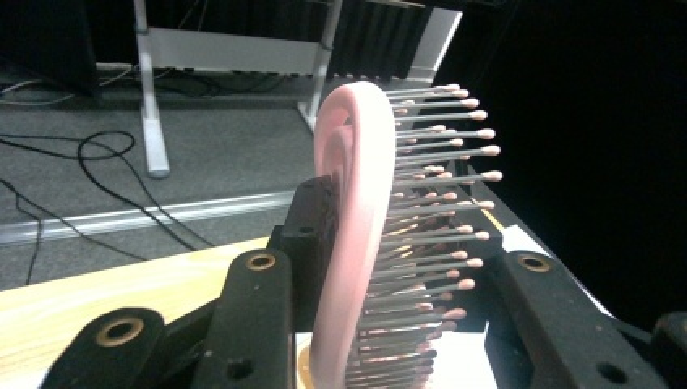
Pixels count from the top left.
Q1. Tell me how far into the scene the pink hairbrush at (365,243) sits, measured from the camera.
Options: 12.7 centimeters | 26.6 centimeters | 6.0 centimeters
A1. 6.0 centimeters

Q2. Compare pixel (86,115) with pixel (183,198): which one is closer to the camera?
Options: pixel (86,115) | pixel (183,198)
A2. pixel (183,198)

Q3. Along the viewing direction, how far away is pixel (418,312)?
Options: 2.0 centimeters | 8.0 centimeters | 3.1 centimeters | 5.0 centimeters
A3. 8.0 centimeters

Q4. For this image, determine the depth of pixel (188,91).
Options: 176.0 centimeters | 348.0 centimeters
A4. 176.0 centimeters

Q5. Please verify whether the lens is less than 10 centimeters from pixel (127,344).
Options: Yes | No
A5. Yes

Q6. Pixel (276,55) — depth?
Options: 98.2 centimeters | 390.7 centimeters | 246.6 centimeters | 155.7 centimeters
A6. 155.7 centimeters

